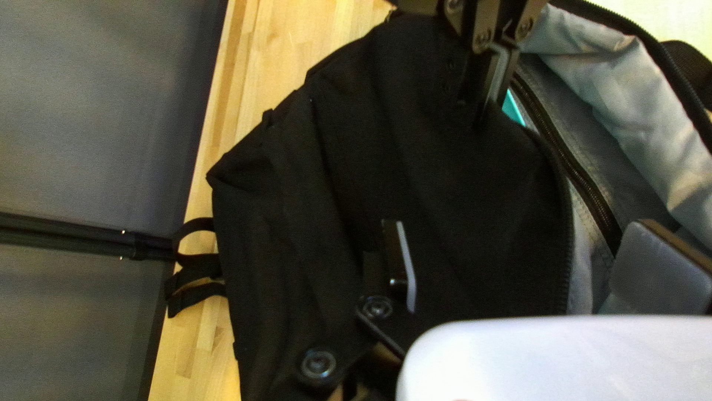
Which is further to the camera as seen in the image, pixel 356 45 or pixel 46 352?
pixel 46 352

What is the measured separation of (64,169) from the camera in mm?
562

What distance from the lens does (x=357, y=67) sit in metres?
0.307

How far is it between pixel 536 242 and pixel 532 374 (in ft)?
0.425

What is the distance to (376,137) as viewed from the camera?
283mm

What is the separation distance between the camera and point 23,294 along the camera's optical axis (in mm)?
511

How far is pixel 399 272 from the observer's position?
0.376ft

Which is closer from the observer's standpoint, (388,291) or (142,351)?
(388,291)

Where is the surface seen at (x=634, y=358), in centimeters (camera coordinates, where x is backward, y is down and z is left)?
(-7.2, 2.8, -5.2)

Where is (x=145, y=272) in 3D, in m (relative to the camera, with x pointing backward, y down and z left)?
(-0.659, 0.109, 0.352)

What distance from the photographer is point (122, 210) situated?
635 mm

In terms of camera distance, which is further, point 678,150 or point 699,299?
point 678,150

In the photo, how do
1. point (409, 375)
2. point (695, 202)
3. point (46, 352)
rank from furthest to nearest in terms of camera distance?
point (46, 352)
point (695, 202)
point (409, 375)

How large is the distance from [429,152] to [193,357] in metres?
0.421

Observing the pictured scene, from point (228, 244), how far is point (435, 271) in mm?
210

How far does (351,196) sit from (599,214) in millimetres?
188

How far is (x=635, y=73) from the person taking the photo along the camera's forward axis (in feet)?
0.810

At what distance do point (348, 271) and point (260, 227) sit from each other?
0.096m

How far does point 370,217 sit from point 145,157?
1.787 ft

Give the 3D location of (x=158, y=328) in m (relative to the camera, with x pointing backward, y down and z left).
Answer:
(-0.676, 0.210, 0.340)

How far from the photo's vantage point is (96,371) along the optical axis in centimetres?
59.1

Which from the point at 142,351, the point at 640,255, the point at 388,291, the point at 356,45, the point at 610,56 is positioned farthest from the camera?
the point at 142,351

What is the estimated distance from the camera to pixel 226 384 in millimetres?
460
